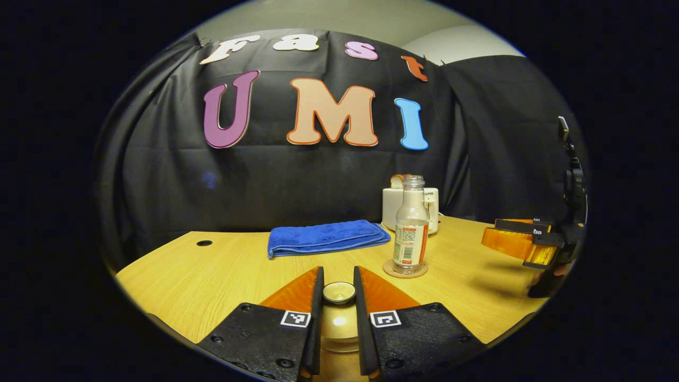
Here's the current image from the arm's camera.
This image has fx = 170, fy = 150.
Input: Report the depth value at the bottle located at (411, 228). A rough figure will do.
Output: 0.24 m
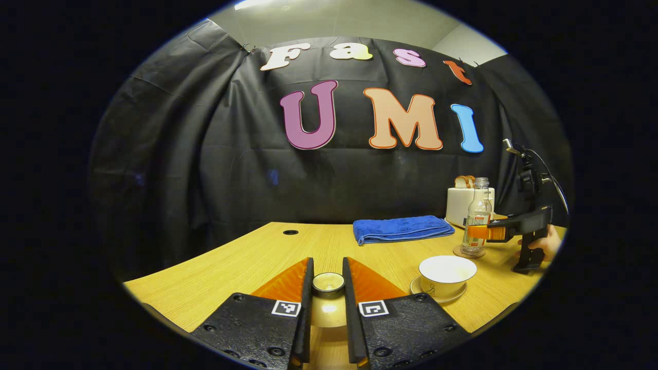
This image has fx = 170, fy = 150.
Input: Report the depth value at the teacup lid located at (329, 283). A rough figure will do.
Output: 0.09 m
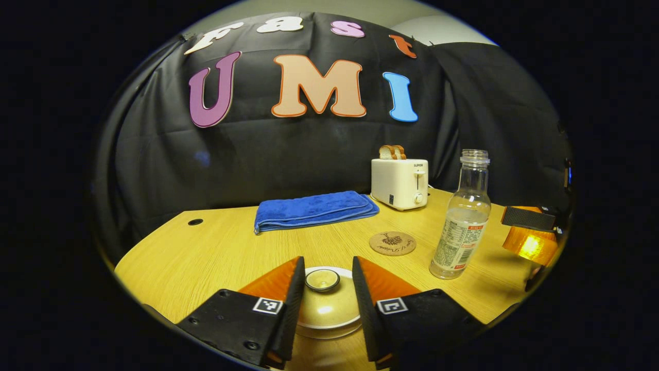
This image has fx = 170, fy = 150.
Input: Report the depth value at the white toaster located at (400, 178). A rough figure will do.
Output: 0.41 m
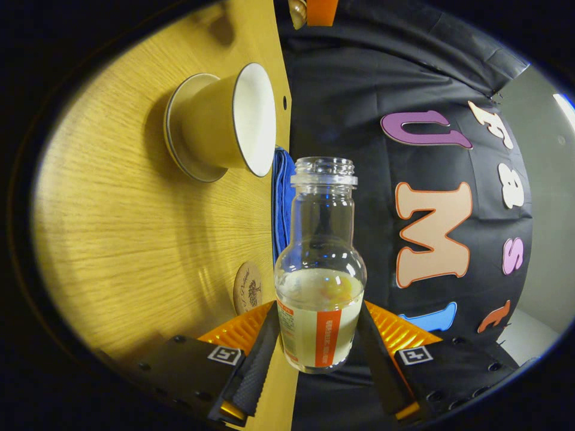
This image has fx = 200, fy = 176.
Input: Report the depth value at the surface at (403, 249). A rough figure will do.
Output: 0.49 m
